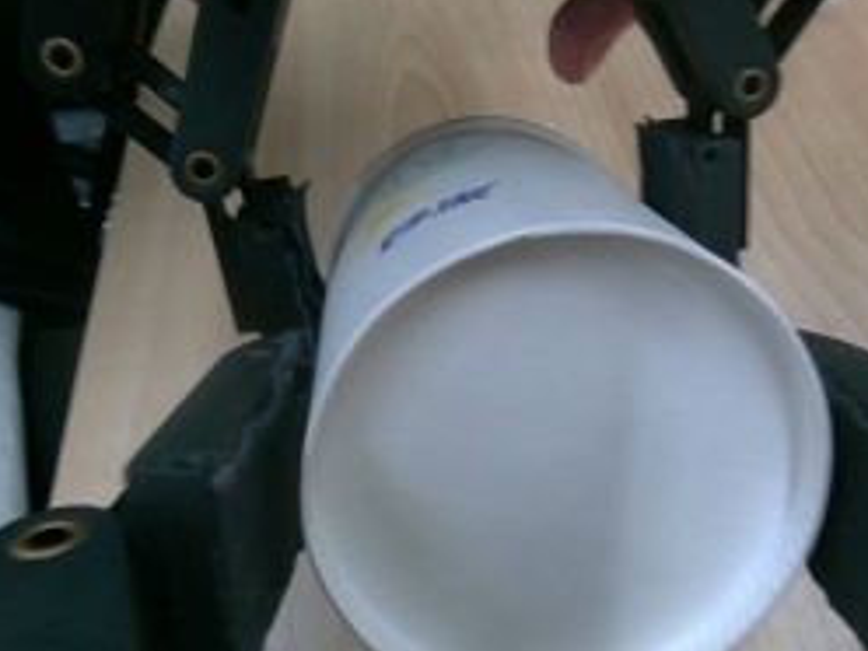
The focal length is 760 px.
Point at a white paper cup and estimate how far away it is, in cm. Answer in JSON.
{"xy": [568, 442], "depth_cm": 7.4}
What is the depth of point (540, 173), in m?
0.086
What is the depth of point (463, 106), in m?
0.299
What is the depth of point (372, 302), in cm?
7.2
